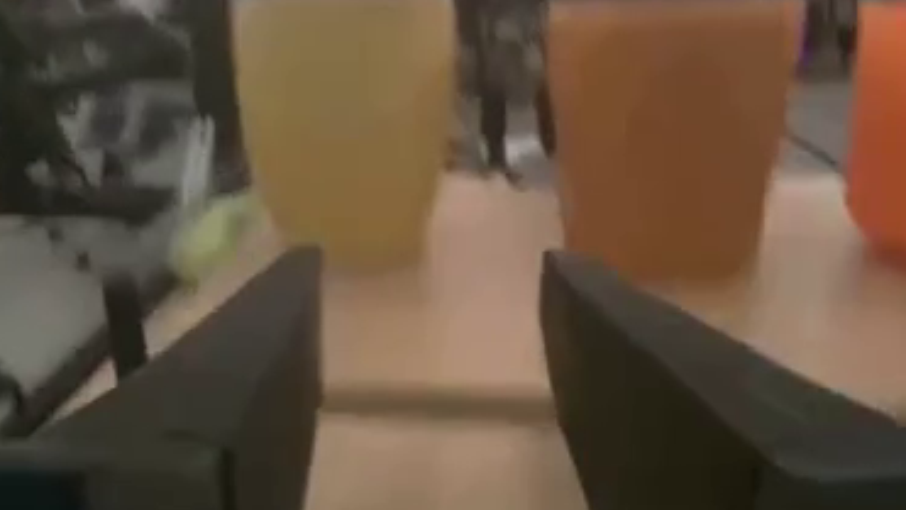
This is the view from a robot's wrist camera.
Q1. Does reaching the amber cup at (x=347, y=113) mean moving the hand left or right?
A1. left

Q2. Forward gap along the tool axis between gripper tips and the amber cup at (x=347, y=113) (cm)?
A2. 18.1 centimetres

